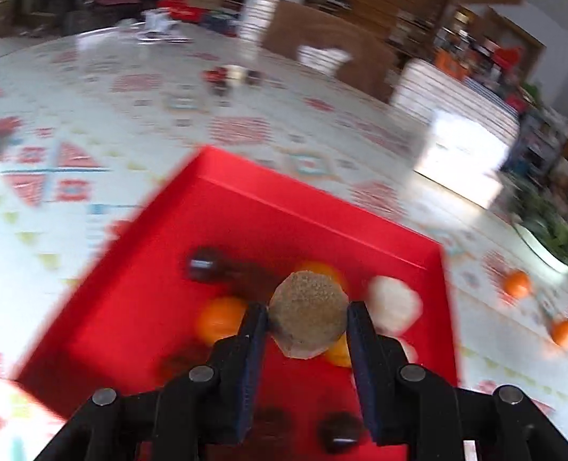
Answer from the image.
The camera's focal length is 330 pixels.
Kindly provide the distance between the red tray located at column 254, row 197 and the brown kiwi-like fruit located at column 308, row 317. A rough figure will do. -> 18 cm
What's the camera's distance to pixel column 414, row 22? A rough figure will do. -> 295 cm
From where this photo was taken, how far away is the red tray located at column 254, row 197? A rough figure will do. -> 29 cm
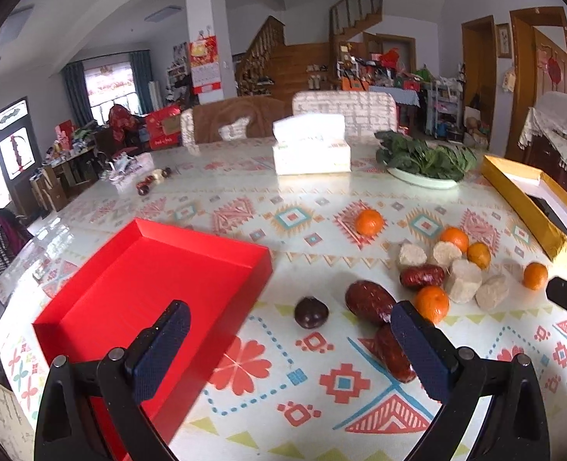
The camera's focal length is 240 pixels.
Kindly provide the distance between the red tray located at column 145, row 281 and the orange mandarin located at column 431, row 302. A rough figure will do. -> 30 cm
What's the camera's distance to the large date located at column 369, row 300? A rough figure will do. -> 17 cm
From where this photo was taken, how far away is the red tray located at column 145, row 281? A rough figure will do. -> 25 cm
